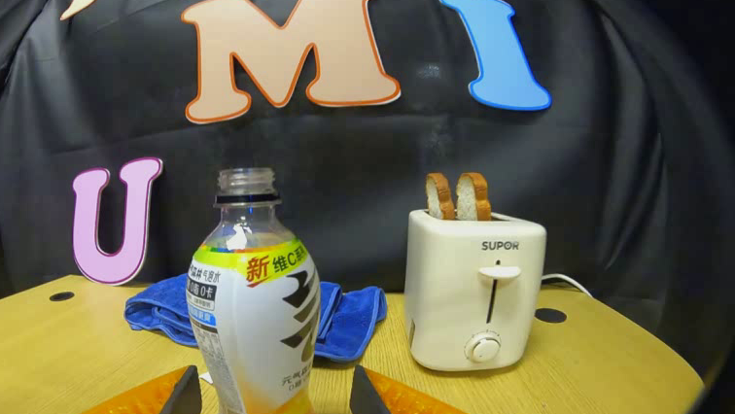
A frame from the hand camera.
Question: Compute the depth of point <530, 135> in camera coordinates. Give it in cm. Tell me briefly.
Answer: Point <530, 135> appears at a camera distance of 44.8cm.

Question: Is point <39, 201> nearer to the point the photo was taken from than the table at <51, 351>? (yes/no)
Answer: No

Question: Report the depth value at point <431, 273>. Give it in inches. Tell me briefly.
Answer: Along the camera's viewing axis, point <431, 273> is 10.1in out.

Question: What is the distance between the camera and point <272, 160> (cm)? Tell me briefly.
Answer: From the lens, point <272, 160> is about 47.4cm away.

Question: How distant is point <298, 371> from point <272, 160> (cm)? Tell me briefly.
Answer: The estimated distance from point <298, 371> to point <272, 160> is 41.5cm.

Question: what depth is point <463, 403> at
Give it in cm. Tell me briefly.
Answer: The range from the camera to point <463, 403> is 20.6cm.

